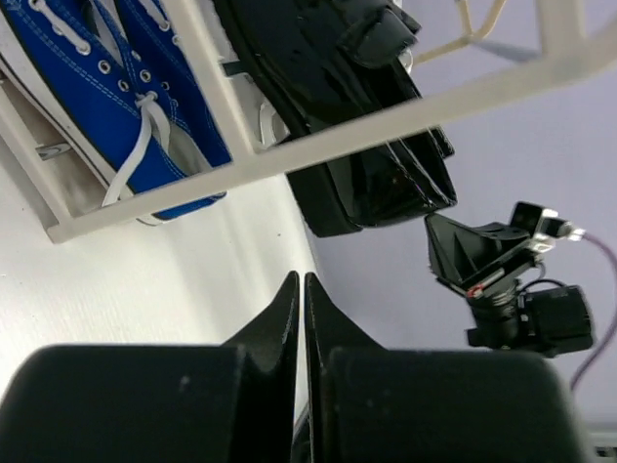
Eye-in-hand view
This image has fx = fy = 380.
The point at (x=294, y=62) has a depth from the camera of 8.5 inches.
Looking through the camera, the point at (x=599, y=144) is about 25.9 inches away.
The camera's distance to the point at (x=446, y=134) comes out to 28.8 inches.
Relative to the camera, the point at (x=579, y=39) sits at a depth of 5.4 inches.
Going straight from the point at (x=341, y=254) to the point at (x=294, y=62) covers 26.3 inches.
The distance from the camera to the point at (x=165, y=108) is 12.4 inches.
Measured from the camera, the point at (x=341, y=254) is 34.0 inches away.
